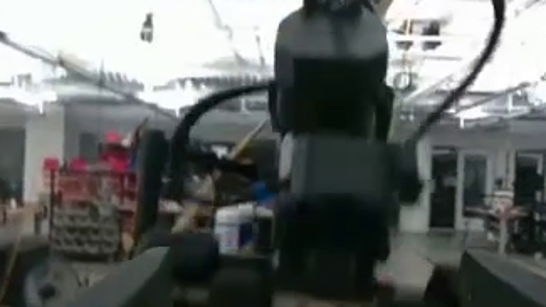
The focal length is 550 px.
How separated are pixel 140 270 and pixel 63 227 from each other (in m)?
4.76

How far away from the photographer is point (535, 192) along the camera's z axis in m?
4.36

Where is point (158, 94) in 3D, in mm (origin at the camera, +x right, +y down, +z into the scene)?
(-1005, -512, 4809)

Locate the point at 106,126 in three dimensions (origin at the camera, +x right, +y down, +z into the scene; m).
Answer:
(-1.456, -0.232, 4.768)

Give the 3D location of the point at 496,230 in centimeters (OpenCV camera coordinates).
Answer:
(179.7, 62.4, 435.0)

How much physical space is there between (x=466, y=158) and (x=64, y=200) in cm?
334.5

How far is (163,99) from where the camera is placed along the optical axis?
15.766ft

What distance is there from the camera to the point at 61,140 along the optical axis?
467.5 cm

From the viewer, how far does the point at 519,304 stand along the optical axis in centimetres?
8.4

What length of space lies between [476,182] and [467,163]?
16.4 centimetres

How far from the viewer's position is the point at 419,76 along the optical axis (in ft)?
14.55

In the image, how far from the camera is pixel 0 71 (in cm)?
463.7

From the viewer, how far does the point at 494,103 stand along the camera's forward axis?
448.8 centimetres

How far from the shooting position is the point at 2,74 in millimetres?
4643

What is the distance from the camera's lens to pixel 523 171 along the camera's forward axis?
4388mm
